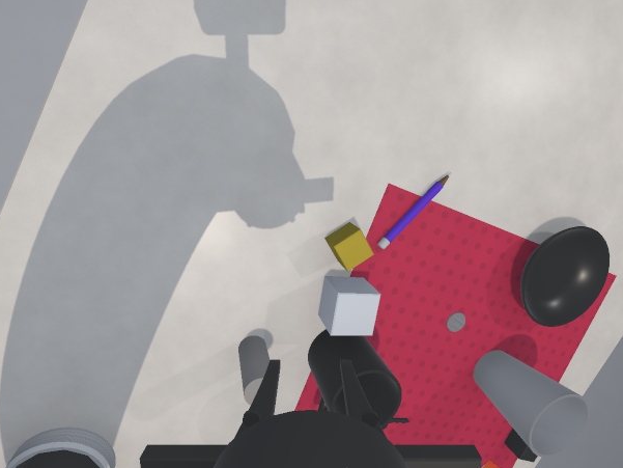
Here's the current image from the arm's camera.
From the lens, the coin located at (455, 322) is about 42.5 centimetres away.
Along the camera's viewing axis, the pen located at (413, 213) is 36.3 centimetres out.
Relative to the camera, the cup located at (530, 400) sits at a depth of 37.5 centimetres.
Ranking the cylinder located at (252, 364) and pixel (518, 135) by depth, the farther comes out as pixel (518, 135).
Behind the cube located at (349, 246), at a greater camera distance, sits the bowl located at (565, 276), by 11.9 centimetres.
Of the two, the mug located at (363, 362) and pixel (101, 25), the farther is the mug located at (363, 362).
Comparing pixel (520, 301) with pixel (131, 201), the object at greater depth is pixel (520, 301).
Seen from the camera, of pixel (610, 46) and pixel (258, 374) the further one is pixel (610, 46).
